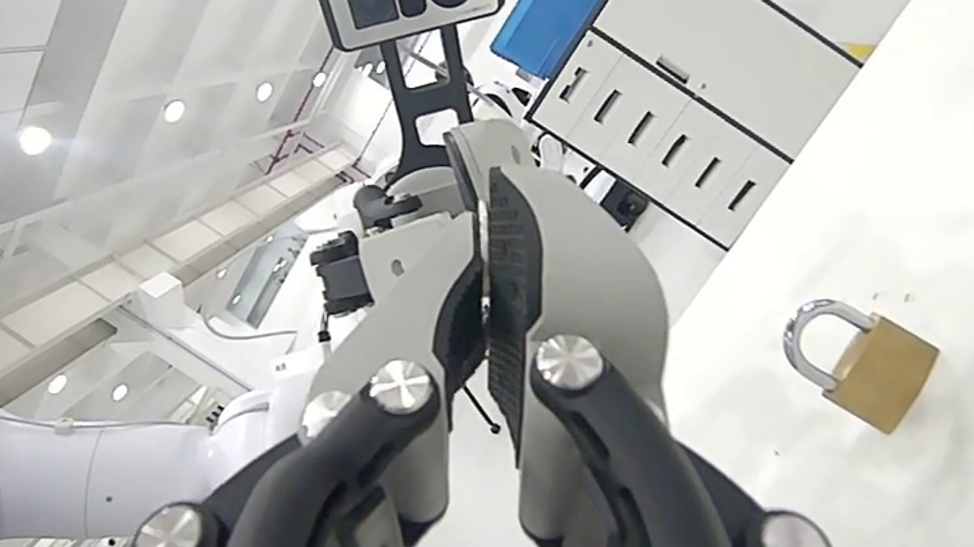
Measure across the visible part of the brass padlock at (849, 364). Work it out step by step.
Real span ≈ 4.2 cm
Endpoints: (829, 400), (879, 315)
Span in the image = √((879 - 829)² + (400 - 315)²) = 99 px
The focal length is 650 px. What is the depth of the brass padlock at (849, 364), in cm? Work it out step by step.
Depth = focal length · real span / span in the image = 650 · 4.2 / 99 = 27.6 cm
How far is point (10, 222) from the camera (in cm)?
404.7
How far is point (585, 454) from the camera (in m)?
0.079
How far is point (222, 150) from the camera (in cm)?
570.2
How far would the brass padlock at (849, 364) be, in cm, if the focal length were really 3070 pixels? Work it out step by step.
Depth = focal length · real span / span in the image = 3070 · 4.2 / 99 = 130.2 cm
